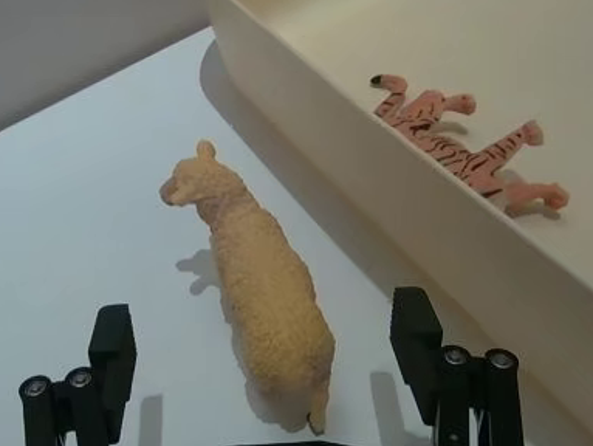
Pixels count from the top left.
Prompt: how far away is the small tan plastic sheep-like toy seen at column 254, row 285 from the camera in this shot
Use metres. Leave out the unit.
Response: 0.173

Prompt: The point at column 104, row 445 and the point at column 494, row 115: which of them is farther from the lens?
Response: point at column 494, row 115

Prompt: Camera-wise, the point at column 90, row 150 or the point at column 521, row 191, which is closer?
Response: point at column 521, row 191

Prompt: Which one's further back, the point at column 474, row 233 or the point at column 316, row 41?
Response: point at column 316, row 41

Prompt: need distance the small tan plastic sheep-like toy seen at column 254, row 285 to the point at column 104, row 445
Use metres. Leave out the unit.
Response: 0.058

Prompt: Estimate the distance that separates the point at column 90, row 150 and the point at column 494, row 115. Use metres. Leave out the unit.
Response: 0.187

